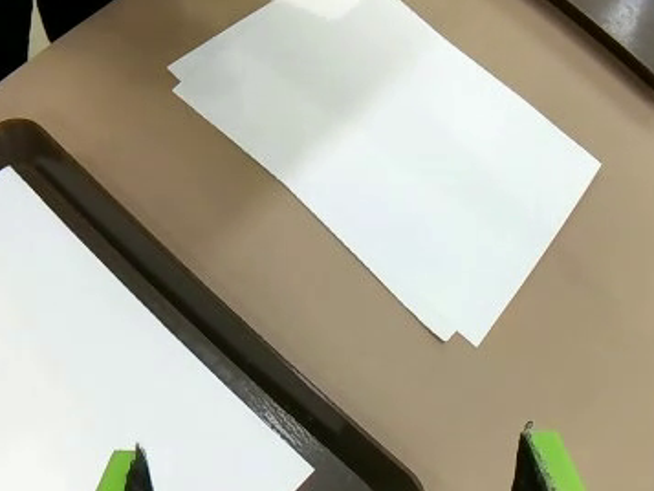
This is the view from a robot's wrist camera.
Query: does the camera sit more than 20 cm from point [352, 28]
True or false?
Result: true
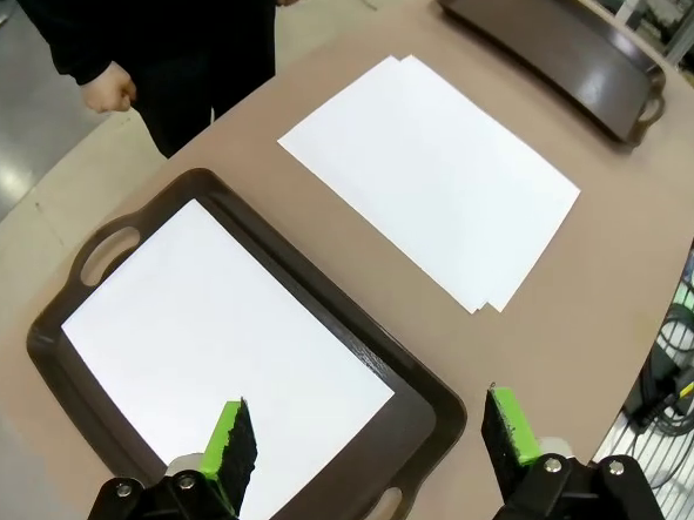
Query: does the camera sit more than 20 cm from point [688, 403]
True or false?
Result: true
